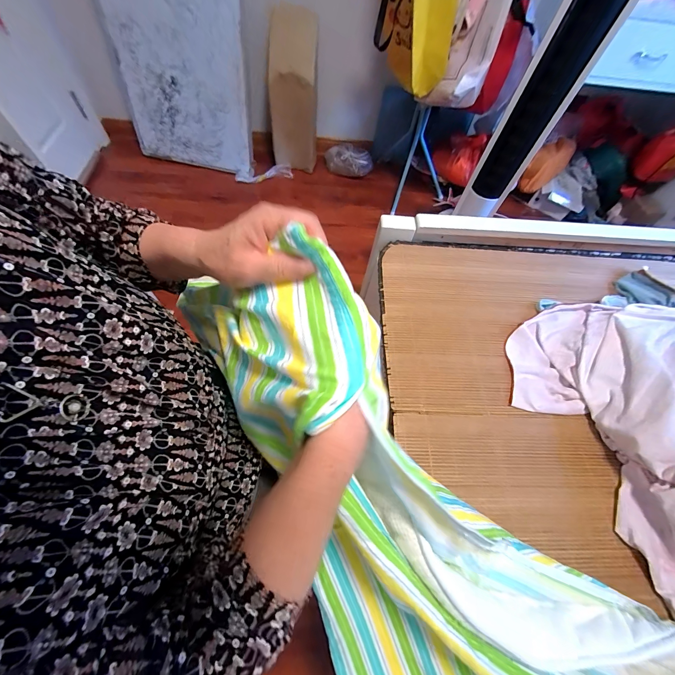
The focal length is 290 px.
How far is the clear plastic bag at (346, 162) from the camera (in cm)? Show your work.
Edges: (325, 160), (372, 160)
Physical size ≈ 25.6 cm
Apparent size = 372 − 325 = 47 px
Depth = focal length × physical size / apparent size = 290 × 25.6 / 47 = 158.0 cm
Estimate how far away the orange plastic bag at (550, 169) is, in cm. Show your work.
Edges: (520, 191), (572, 139)
Physical size ≈ 36.8 cm
Apparent size = √((572 − 520)² + (191 − 139)²) = 74 px
Depth = focal length × physical size / apparent size = 290 × 36.8 / 74 = 144.2 cm
